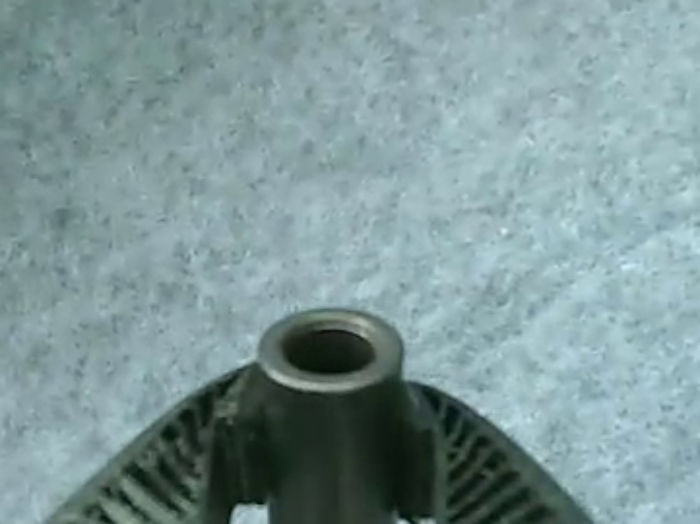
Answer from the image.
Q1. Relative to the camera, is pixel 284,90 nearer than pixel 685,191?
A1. no

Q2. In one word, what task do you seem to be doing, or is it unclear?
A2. Unclear

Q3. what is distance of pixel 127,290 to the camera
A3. 0.223 meters.

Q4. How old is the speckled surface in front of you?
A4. I can't tell its age from the photo.

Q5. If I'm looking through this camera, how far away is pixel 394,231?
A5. Somewhere near 0.201 meters.

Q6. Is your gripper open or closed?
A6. I can't tell for sure, because the ribbed parts at the bottom edge are cut off by the frame.

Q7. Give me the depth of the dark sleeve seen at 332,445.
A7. Close to 0.107 meters.

